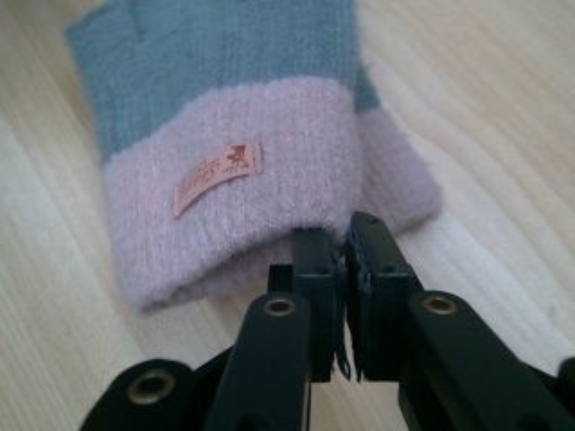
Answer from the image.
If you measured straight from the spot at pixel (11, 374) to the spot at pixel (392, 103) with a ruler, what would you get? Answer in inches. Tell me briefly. About 7.4 inches apart.
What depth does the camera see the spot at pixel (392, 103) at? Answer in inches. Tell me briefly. 6.9 inches, roughly.
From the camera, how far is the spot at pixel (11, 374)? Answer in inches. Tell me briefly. Roughly 5.8 inches from the viewpoint.
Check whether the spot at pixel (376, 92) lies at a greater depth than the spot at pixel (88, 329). Yes.
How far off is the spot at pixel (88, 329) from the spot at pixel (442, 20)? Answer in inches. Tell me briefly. About 8.2 inches apart.
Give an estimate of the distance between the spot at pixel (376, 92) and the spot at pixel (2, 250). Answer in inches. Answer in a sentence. The distance is about 6.7 inches.
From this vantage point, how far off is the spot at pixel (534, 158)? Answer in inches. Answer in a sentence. The camera is 6.6 inches from the spot at pixel (534, 158).
